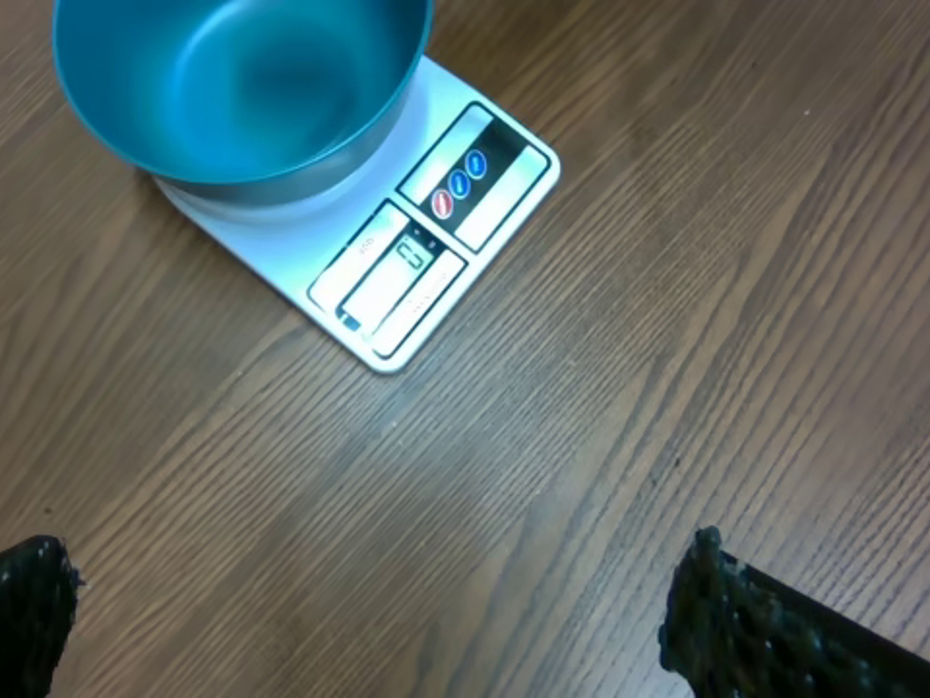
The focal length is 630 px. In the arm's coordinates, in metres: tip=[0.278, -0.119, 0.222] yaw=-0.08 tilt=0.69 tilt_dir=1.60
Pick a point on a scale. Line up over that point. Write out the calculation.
Scale: at (374, 251)
Spot straight below the gripper: (416, 520)
Offset right in the image ≈ -0.020 m
Offset up in the image ≈ 0.136 m
Image right, in the arm's axes = (cos(yaw), sin(yaw)) = (cos(-0.08), sin(-0.08)) = (0.997, -0.080)
Image up, in the arm's axes = (-sin(yaw), cos(yaw)) = (0.080, 0.997)
Move = offset right × image right + offset up × image up = -0.020 × (0.997, -0.080) + 0.136 × (0.080, 0.997) = (-0.009, 0.137) m
New position = tip + move = (0.278, -0.119) + (-0.009, 0.137) = (0.269, 0.018) m
Distance to move = √((-0.009)² + 0.137²) = 0.137 m
Already lined up (within 0.02 m)? 0.137 ≥ 0.02, so no
